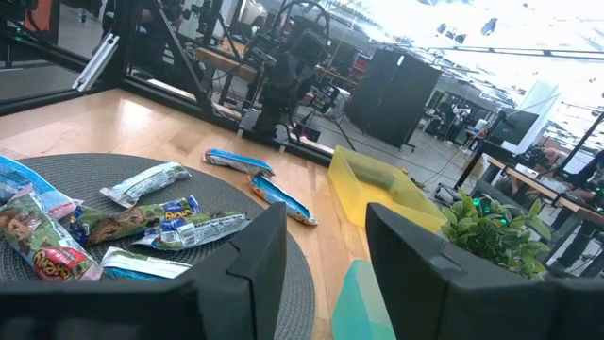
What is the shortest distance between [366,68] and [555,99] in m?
2.636

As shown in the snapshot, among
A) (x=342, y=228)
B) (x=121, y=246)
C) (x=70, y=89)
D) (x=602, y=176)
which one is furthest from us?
(x=602, y=176)

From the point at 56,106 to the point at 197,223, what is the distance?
0.373 metres

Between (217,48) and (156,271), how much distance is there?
200.3cm

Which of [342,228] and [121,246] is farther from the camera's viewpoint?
[342,228]

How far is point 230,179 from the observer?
1.689 feet

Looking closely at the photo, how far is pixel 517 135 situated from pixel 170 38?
12.504 ft

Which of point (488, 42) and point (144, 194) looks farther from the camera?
point (488, 42)

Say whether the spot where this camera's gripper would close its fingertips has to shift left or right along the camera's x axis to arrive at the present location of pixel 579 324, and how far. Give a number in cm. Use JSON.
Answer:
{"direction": "right", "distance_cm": 2.2}

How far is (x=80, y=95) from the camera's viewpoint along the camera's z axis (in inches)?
23.01

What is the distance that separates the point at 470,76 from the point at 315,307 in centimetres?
534.0

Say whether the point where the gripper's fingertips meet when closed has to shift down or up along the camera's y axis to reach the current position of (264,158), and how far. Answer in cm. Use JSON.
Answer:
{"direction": "up", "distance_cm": 4.0}

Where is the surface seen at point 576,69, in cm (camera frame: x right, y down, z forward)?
(347.3, -124.5, 382.6)

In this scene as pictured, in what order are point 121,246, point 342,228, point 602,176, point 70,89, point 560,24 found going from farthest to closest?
point 560,24
point 602,176
point 70,89
point 342,228
point 121,246

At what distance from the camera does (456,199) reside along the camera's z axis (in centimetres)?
387.5

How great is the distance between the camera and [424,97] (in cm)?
499.4

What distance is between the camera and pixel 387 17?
15.974ft

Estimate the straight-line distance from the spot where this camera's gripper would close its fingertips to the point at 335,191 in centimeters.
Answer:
54.6

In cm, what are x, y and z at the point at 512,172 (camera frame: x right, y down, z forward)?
(210.7, 4.1, 301.5)

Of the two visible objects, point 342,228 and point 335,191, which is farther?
point 335,191

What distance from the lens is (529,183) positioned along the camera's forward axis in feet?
9.218

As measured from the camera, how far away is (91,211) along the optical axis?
282 millimetres

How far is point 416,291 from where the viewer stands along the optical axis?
0.070 m

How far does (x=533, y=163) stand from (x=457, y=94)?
201.4 centimetres

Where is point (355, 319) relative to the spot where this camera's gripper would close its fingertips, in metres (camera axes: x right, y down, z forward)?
(0.037, 0.114, 0.158)

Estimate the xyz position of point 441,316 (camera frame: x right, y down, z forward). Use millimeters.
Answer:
(28, 30, 61)

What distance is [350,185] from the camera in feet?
1.922
